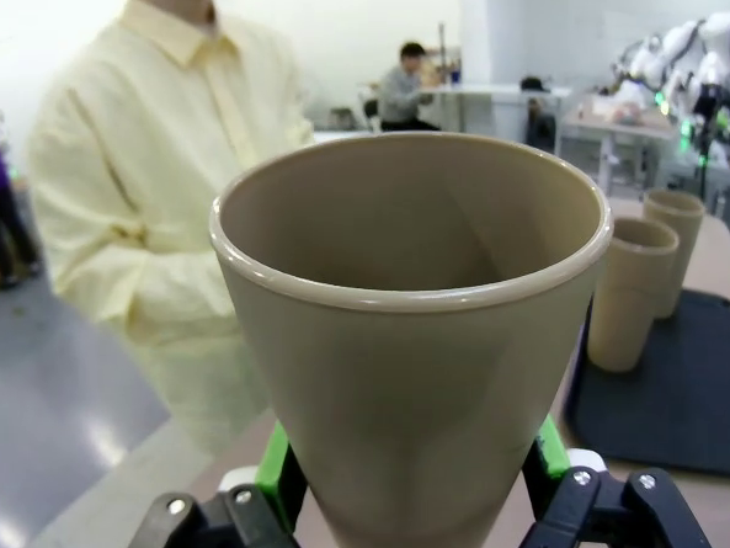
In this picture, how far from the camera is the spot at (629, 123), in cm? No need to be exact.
approximately 173 centimeters

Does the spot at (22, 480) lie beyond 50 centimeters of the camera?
yes

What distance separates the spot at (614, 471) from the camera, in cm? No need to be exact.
approximately 33 centimeters

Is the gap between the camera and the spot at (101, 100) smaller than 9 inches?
no

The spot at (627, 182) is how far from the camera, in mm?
approximately 2299 millimeters

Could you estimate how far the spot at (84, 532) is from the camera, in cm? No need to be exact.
approximately 97 centimeters

